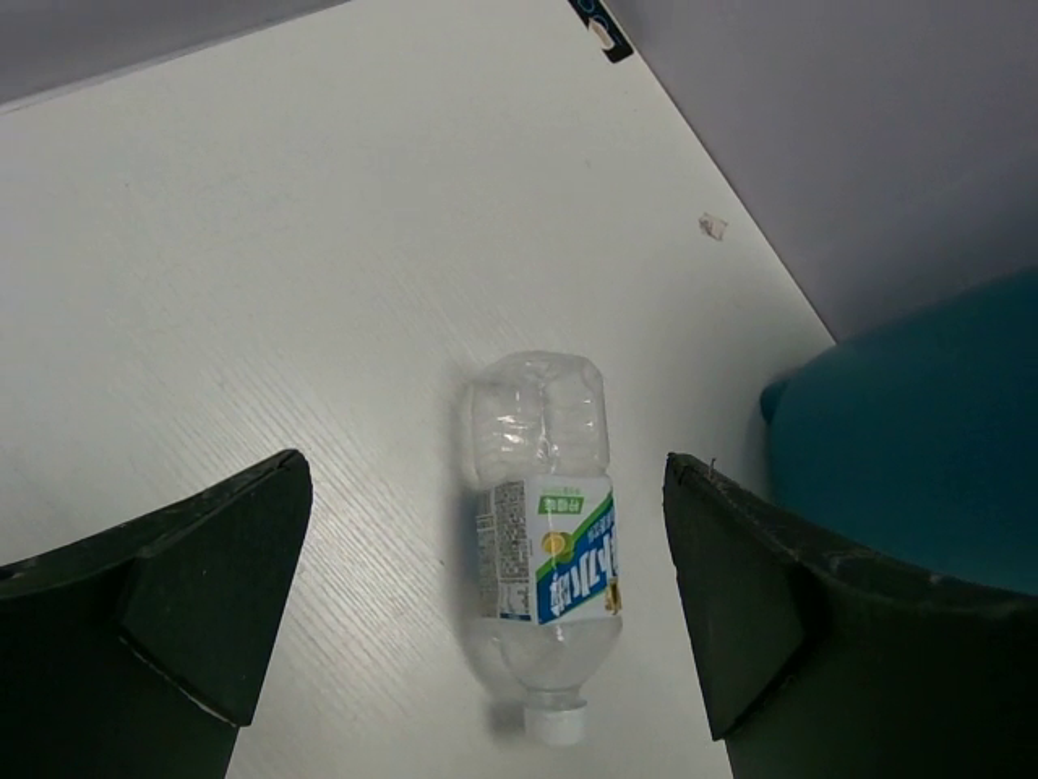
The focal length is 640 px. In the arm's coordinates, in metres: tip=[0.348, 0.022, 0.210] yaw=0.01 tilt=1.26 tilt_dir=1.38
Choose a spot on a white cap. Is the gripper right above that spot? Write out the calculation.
White cap: at (549, 726)
Where the gripper would land: (290, 538)
Gap right in the picture ≈ 0.120 m
Gap up in the picture ≈ -0.086 m
Picture right, in the arm's axes = (cos(yaw), sin(yaw)) = (cos(0.01), sin(0.01)) = (1.000, 0.010)
Picture up, in the arm's axes = (-sin(yaw), cos(yaw)) = (-0.010, 1.000)
Move = gap right · picture right + gap up · picture up = 0.120 · (1.000, 0.010) + (-0.086) · (-0.010, 1.000) = (0.121, -0.085) m
Goal = tip + move = (0.348, 0.022) + (0.121, -0.085) = (0.469, -0.063) m
Distance to move = √(0.121² + (-0.085)²) = 0.148 m
Lined up (within 0.02 m)? 0.148 ≥ 0.02, so no
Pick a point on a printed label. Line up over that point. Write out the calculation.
Printed label: at (549, 568)
Where the gripper would land: (290, 538)
Gap right in the picture ≈ 0.107 m
Gap up in the picture ≈ -0.014 m
Picture right, in the arm's axes = (cos(yaw), sin(yaw)) = (cos(0.01), sin(0.01)) = (1.000, 0.010)
Picture up, in the arm's axes = (-sin(yaw), cos(yaw)) = (-0.010, 1.000)
Move = gap right · picture right + gap up · picture up = 0.107 · (1.000, 0.010) + (-0.014) · (-0.010, 1.000) = (0.107, -0.013) m
Goal = tip + move = (0.348, 0.022) + (0.107, -0.013) = (0.455, 0.009) m
Distance to move = √(0.107² + (-0.013)²) = 0.108 m
Already lined up (within 0.02 m)? 0.108 ≥ 0.02, so no
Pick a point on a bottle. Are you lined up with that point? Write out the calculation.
Bottle: at (545, 523)
Where the gripper would land: (290, 538)
Gap right in the picture ≈ 0.105 m
Gap up in the picture ≈ 0.007 m
Picture right, in the arm's axes = (cos(yaw), sin(yaw)) = (cos(0.01), sin(0.01)) = (1.000, 0.010)
Picture up, in the arm's axes = (-sin(yaw), cos(yaw)) = (-0.010, 1.000)
Move = gap right · picture right + gap up · picture up = 0.105 · (1.000, 0.010) + 0.007 · (-0.010, 1.000) = (0.105, 0.008) m
Goal = tip + move = (0.348, 0.022) + (0.105, 0.008) = (0.453, 0.030) m
Distance to move = √(0.105² + 0.008²) = 0.105 m
Lined up (within 0.02 m)? 0.105 ≥ 0.02, so no
